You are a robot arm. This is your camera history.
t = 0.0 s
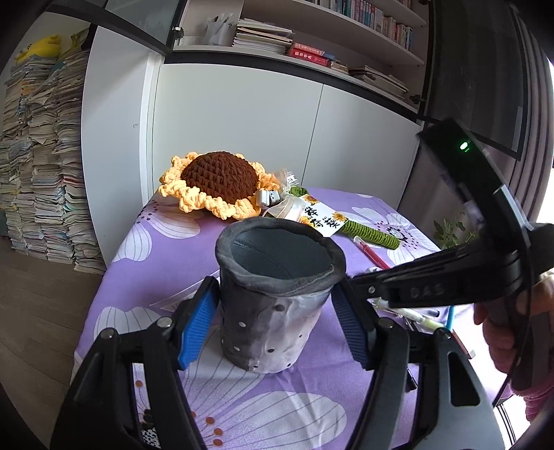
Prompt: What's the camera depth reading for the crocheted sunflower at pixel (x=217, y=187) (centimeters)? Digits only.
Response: 29.1

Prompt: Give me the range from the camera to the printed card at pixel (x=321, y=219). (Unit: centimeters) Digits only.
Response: 31.8

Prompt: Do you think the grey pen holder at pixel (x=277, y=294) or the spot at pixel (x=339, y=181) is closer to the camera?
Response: grey pen holder at pixel (x=277, y=294)

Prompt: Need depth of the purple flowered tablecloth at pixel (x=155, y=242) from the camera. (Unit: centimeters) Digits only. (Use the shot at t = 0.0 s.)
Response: 23.9

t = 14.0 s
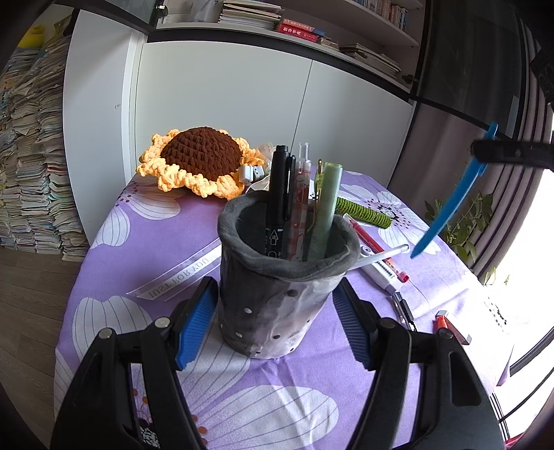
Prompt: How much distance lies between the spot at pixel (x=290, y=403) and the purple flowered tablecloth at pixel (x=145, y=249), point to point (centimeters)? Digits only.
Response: 19.3

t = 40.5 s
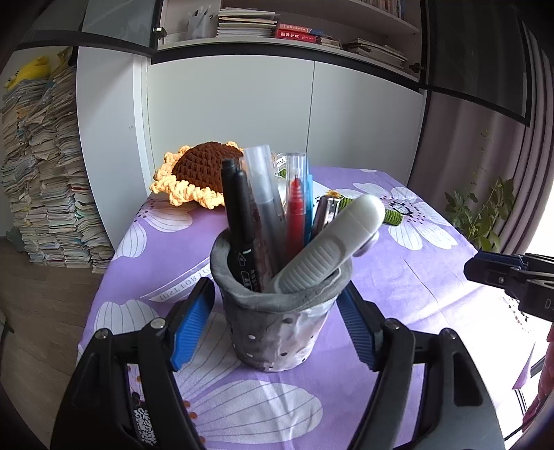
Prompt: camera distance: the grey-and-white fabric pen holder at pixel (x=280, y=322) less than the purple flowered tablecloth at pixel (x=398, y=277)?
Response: Yes.

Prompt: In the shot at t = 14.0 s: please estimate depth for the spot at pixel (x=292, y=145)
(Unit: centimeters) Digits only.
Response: 68.2

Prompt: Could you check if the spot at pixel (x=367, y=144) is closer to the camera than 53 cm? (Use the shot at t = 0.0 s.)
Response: No.

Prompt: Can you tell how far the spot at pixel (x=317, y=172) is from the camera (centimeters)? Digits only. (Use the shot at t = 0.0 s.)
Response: 73.6

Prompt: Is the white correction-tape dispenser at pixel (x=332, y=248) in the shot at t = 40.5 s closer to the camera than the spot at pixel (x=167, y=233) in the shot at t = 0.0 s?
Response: Yes.

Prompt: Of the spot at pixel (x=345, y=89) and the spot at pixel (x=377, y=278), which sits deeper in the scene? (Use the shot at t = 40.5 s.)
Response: spot at pixel (x=345, y=89)

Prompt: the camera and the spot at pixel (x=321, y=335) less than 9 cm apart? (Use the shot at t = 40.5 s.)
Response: No.

